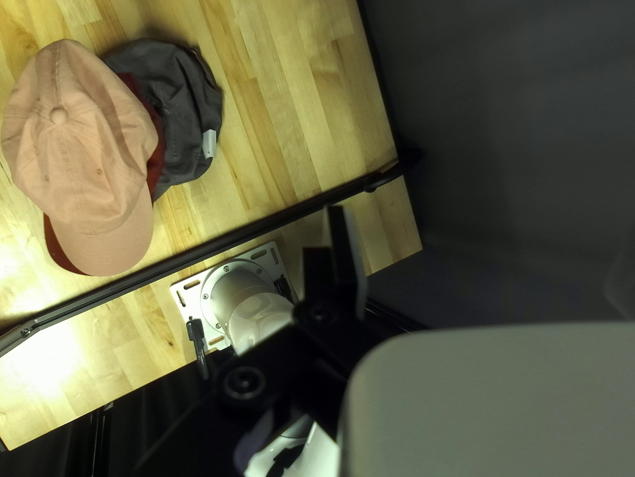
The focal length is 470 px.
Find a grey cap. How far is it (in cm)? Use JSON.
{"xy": [167, 66], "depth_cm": 61.4}
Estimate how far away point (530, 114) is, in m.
0.551
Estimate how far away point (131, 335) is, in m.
0.724
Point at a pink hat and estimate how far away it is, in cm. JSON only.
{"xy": [77, 126], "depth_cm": 52.0}
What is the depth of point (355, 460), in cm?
6.4
